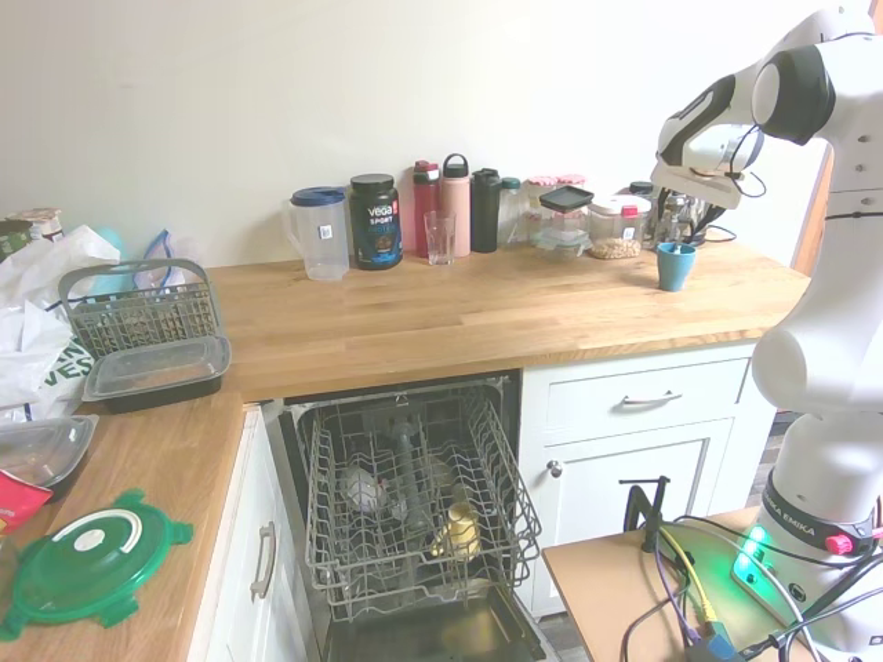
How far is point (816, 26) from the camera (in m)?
0.679
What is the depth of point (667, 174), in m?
1.205
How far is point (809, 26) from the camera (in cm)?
68.5
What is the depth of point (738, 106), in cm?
83.0
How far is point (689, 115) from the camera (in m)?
0.938
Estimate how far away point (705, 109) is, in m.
0.880
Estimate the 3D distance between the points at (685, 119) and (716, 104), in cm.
10.0
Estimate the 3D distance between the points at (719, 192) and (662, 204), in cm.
12.8
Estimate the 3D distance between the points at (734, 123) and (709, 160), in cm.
15.5
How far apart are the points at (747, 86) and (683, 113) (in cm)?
15.4
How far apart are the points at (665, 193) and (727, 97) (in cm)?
41.7
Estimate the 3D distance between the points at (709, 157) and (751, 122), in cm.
17.1
